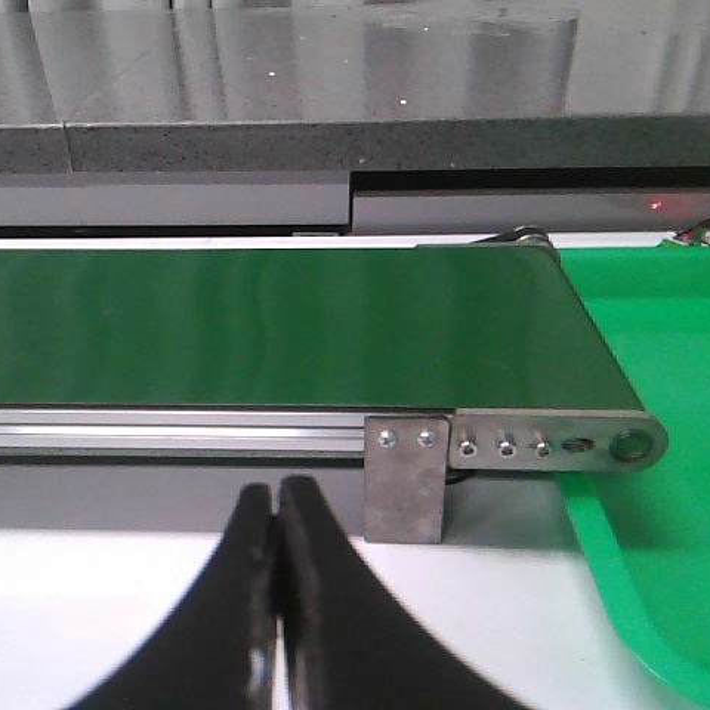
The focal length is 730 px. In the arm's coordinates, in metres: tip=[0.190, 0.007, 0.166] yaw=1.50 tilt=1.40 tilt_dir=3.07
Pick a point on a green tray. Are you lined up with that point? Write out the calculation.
Green tray: at (663, 531)
Where the gripper would land if lowered vertically: below the image
Gap right in the image: about 0.162 m
Gap up in the image: about 0.148 m
Image right, in the arm's axes = (cos(yaw), sin(yaw)) = (cos(1.50), sin(1.50)) = (0.071, 0.997)
Image up, in the arm's axes = (-sin(yaw), cos(yaw)) = (-0.997, 0.071)
Move = gap right * image right + gap up * image up = 0.162 * (0.071, 0.997) + 0.148 * (-0.997, 0.071) = (-0.136, 0.172) m
New position = tip + move = (0.190, 0.007) + (-0.136, 0.172) = (0.054, 0.179) m
Distance to move = sqrt((-0.136)^2 + 0.172^2) = 0.219 m
Lined up (within 0.02 m)? 0.219 >= 0.02, so no
